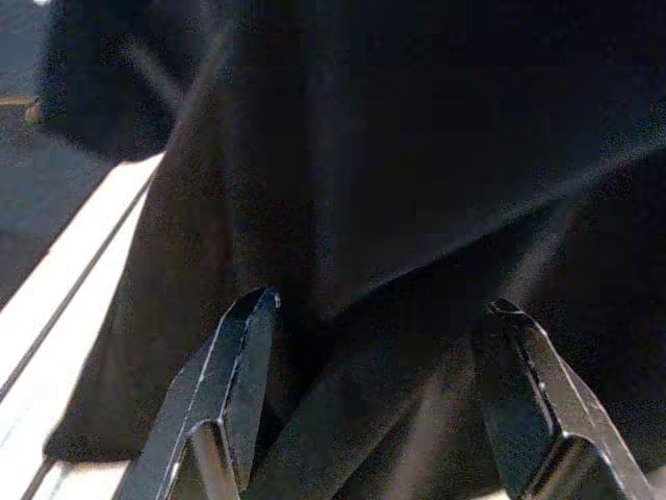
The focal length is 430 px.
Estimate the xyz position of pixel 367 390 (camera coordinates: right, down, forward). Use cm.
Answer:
(0.8, 3.4, 10.4)

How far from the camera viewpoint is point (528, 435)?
7.4cm

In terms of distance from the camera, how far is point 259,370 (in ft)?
0.30

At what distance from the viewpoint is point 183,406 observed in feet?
0.23

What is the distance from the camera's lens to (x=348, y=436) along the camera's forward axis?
11.0 cm

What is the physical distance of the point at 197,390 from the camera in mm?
72

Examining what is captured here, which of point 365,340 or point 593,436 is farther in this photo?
point 365,340

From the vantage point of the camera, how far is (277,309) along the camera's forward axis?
10.7cm

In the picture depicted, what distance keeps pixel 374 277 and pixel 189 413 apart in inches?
1.78

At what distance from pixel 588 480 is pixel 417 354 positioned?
0.04 metres

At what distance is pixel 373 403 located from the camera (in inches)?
4.10

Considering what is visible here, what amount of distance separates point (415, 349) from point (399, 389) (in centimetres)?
1.2

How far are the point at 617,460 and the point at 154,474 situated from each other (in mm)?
69

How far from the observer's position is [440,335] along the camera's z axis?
3.75 inches

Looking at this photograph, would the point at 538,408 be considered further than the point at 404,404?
No

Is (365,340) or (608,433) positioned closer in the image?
(608,433)

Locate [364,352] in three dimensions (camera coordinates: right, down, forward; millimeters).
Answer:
(7, 25, 102)

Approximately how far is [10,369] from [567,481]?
0.94m

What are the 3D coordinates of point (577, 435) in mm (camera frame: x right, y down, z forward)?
(38, 29, 67)

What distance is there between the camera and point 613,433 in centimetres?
6.6
